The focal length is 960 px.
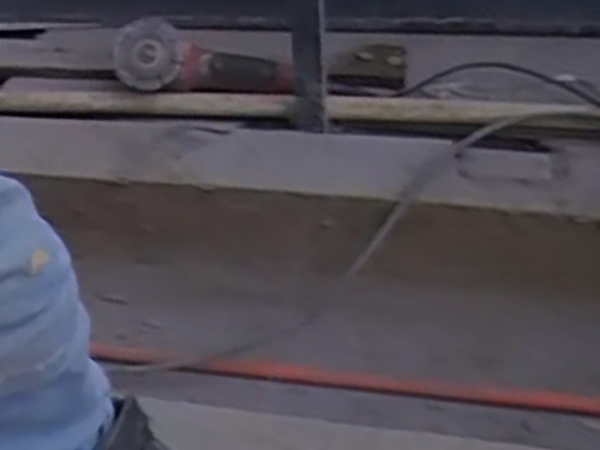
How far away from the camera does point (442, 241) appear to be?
4.048ft

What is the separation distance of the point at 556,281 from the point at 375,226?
0.737 ft

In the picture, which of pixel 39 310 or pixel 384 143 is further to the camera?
pixel 384 143

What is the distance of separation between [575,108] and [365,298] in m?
0.36

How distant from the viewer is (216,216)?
3.978ft

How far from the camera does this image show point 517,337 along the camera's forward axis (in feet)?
4.16

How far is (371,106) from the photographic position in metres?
1.30

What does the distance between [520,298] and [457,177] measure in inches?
6.71

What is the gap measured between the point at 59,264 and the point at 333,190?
0.72 metres

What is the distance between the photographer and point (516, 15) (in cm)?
144.4

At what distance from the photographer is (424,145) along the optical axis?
4.172 feet

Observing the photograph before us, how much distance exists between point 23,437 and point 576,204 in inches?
28.99

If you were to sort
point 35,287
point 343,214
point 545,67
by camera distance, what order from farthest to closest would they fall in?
point 545,67 → point 343,214 → point 35,287

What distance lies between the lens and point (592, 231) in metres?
1.17

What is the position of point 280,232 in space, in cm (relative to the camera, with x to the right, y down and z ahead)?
(-2.8, 0.9, 126.1)

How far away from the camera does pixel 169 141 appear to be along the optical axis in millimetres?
1286

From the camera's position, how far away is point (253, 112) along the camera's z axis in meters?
1.29

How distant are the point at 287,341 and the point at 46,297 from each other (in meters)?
0.81

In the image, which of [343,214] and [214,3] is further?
[214,3]

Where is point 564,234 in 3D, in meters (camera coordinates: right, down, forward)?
(0.303, 0.009, 1.183)

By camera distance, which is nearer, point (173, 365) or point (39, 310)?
point (39, 310)

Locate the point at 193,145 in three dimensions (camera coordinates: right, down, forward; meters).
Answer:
(-0.143, -0.106, 1.273)

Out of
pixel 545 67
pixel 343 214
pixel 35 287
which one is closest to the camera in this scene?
pixel 35 287
